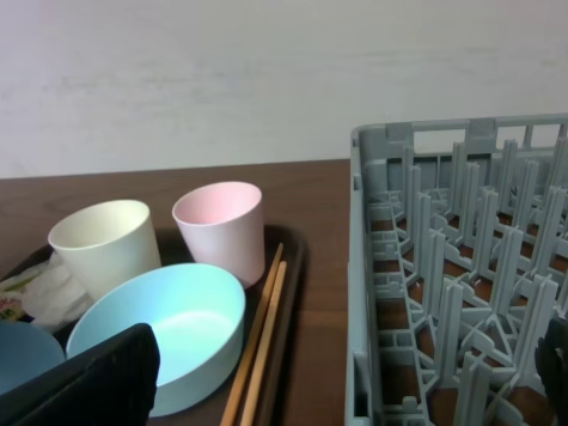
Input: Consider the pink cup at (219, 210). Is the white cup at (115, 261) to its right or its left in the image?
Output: Left
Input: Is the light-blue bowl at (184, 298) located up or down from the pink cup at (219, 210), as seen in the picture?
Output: Down
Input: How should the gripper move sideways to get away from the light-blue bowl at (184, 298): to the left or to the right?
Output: Right
